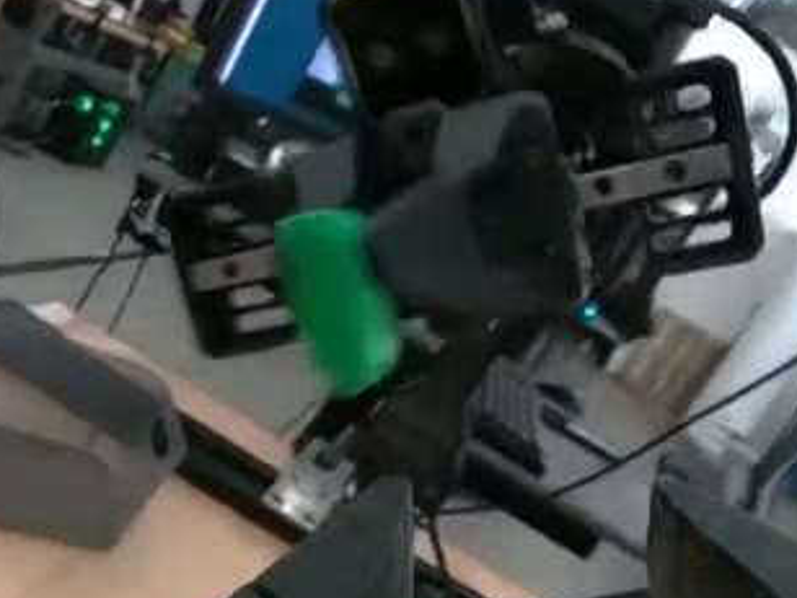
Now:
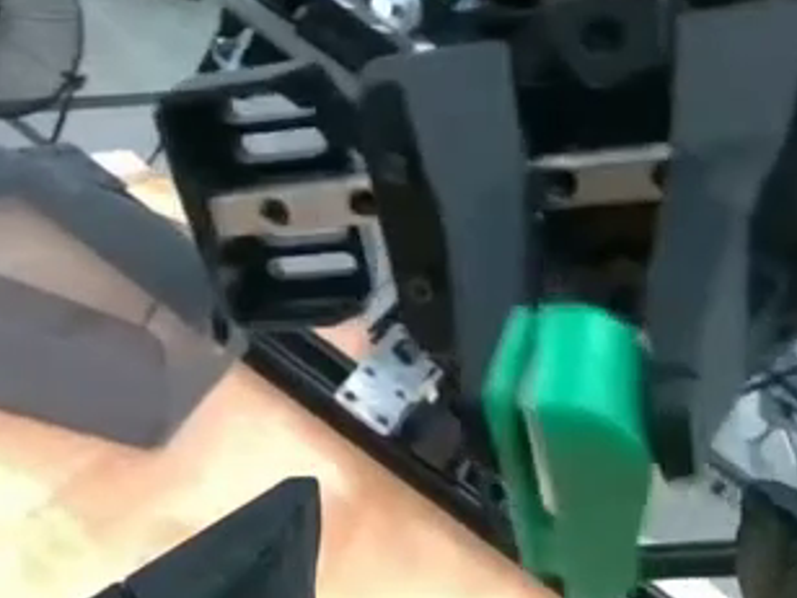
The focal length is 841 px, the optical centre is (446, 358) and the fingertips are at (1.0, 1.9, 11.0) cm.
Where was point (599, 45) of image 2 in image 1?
[411, 143]
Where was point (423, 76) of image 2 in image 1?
[306, 170]
